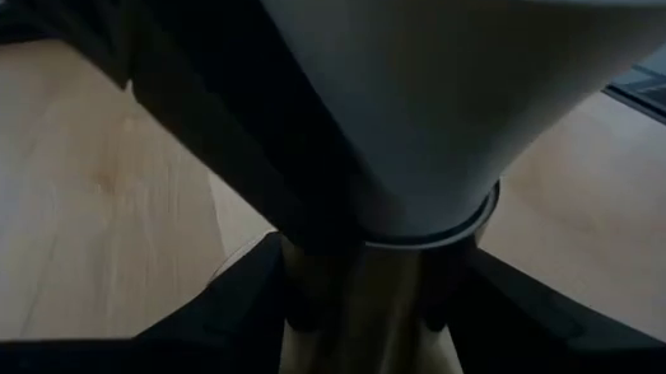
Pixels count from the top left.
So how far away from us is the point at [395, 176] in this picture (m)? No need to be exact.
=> 0.06 m
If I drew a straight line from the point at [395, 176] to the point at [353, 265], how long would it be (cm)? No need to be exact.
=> 2 cm
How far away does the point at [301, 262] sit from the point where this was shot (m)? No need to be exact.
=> 0.08 m
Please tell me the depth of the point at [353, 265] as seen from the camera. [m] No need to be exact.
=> 0.07 m
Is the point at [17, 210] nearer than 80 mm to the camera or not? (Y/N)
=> N
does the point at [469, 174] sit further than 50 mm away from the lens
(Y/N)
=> Y
